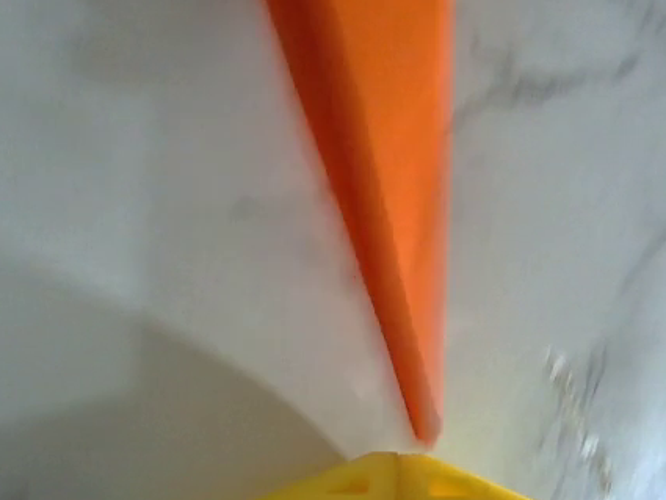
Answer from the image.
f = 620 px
- Please compare point (x=619, y=61) and point (x=76, y=328) and say which is nearer to the camera.
- Point (x=76, y=328), by the look of it.
- If I'm looking through this camera, how far away is the paper near (x=386, y=130)?
- It's roughly 8.6cm from the lens.
- Ranking point (x=149, y=212) and point (x=596, y=204) by distance from the camera, which comes out farther?
- That would be point (x=596, y=204).
- What's the depth of point (x=249, y=66) in this frame?
- The camera is 7.7cm from point (x=249, y=66).
- Find the real distance, not the image one, between the paper near (x=386, y=130) and point (x=76, y=328).
- They're about 4.6cm apart.
- Point (x=218, y=199) is how far from the camera?
- Its depth is about 7.7cm.
- Please report the distance between the lens and point (x=292, y=165).
- Roughly 8.0cm.
